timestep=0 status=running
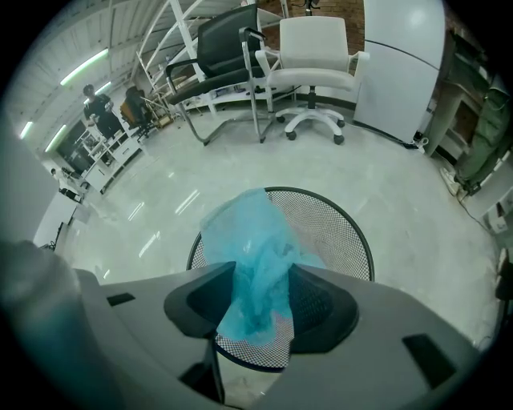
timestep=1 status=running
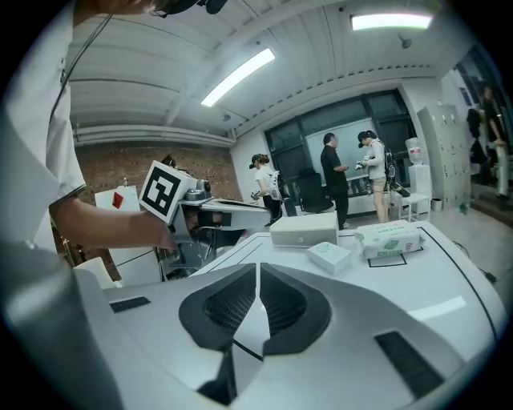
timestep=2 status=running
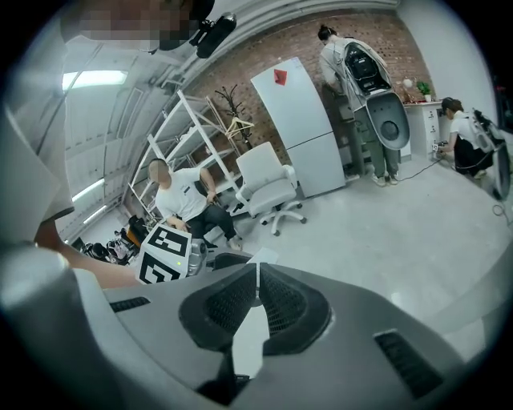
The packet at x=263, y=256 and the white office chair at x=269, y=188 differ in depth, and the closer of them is the packet.
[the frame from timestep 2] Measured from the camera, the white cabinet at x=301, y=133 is 107 cm away.
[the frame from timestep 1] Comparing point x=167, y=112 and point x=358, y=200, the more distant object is point x=358, y=200.
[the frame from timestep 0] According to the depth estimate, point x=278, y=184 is 53 cm from the camera.
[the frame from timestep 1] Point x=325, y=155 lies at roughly 157 cm from the camera.
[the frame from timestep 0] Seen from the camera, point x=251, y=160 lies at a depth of 66 cm.
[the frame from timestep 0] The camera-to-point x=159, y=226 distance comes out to 53 cm.
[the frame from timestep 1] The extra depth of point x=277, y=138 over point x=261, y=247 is 237 cm.
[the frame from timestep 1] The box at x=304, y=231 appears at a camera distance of 37 cm.
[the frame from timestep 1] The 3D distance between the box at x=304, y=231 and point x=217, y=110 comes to 277 cm.
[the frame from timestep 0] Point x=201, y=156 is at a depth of 80 cm.
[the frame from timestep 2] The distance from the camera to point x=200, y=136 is 157 cm.
